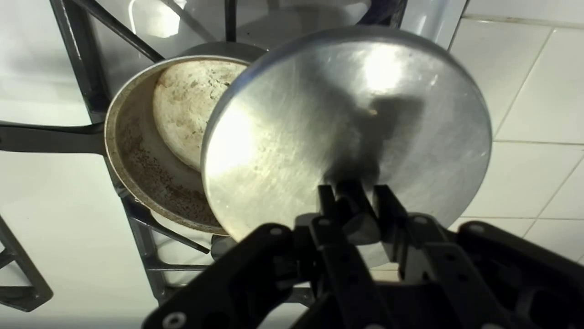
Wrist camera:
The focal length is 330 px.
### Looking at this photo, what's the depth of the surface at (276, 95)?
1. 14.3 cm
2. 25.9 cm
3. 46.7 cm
1

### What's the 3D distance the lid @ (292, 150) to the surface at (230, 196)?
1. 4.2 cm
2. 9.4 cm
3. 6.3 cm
1

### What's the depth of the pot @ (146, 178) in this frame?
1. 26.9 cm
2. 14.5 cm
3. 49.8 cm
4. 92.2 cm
1

